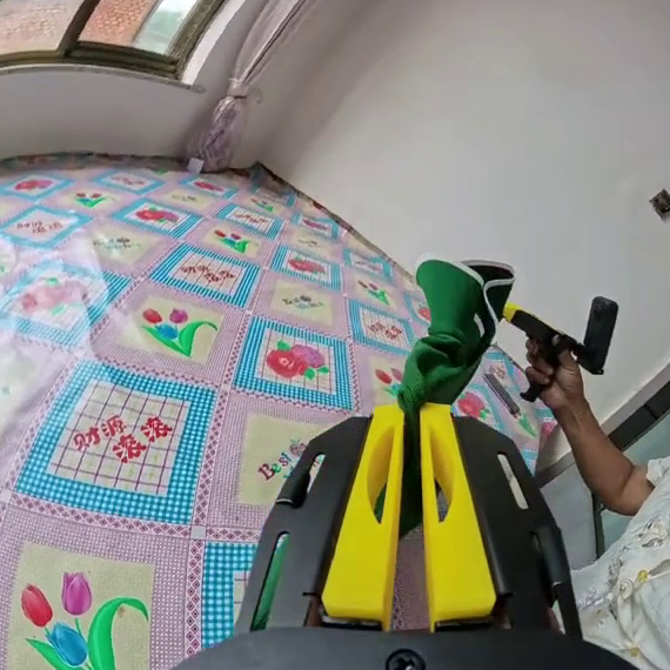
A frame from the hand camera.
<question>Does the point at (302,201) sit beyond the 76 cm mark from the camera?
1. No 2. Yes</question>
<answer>2</answer>
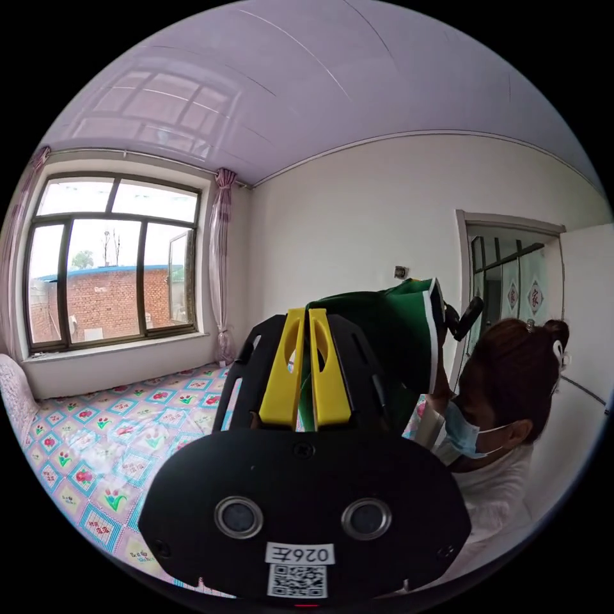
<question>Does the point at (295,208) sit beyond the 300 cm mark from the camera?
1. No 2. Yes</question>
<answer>1</answer>
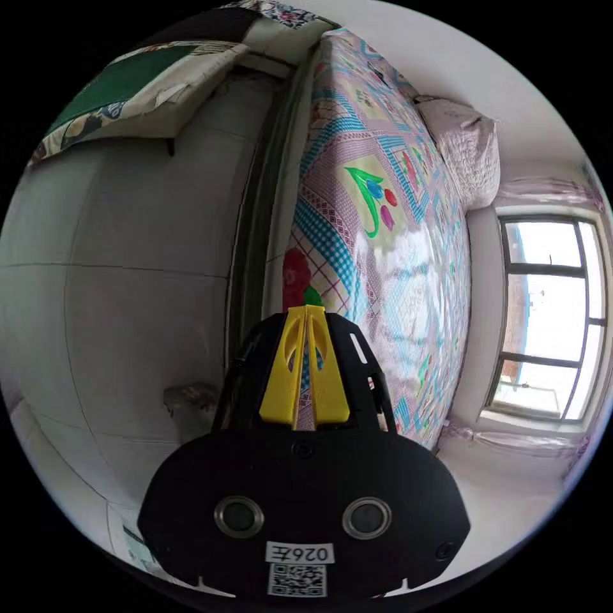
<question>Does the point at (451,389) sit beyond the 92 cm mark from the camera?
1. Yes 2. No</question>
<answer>1</answer>
